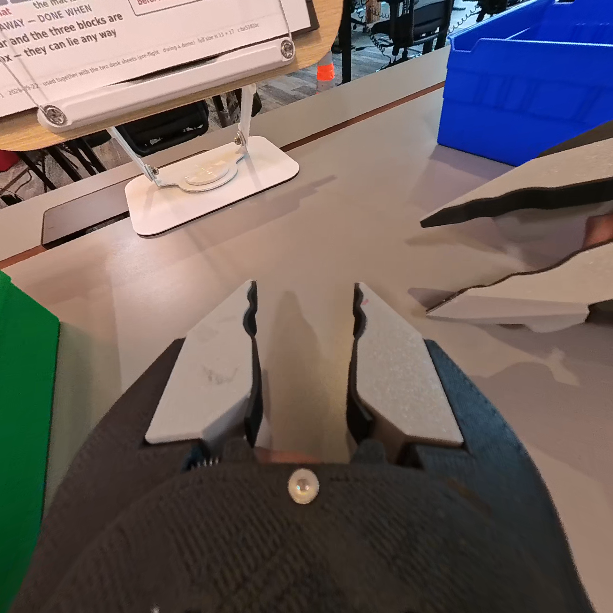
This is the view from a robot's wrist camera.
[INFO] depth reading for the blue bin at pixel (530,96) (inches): 10
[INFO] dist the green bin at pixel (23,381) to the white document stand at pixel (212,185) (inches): 11
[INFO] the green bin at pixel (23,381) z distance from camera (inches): 7
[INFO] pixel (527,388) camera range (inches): 6
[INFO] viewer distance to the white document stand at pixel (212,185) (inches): 13
